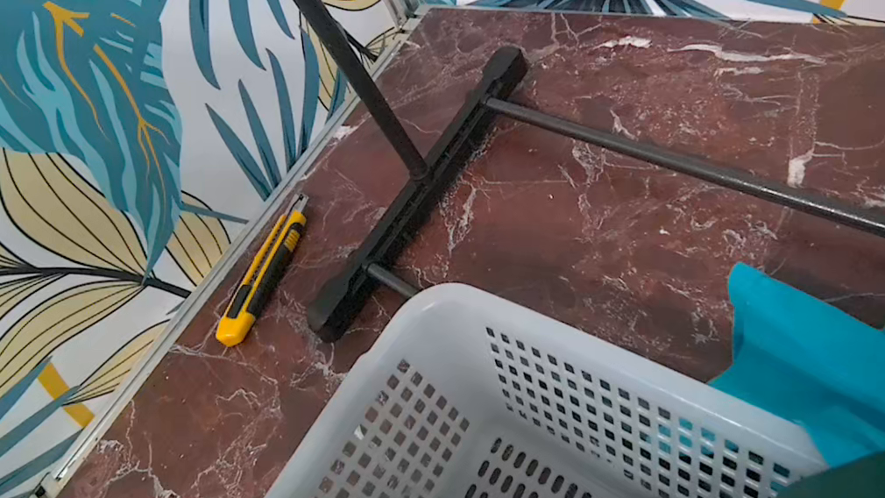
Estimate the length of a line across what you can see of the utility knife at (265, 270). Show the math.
True size ≈ 14.3 cm
Opposite edges: (222, 343), (304, 206)
Size in the image = √((304 − 222)² + (343 − 206)²) = 160 px
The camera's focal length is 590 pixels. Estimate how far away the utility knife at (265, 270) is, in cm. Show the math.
Distance from the camera = focal length × true size ÷ size in the image = 590 × 14.3 ÷ 160 = 52.7 cm
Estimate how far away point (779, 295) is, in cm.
34.2
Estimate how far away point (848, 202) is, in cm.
40.3
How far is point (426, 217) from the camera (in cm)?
54.2
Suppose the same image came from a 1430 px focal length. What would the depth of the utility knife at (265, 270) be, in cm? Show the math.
Distance from the camera = focal length × true size ÷ size in the image = 1430 × 14.3 ÷ 160 = 127.8 cm
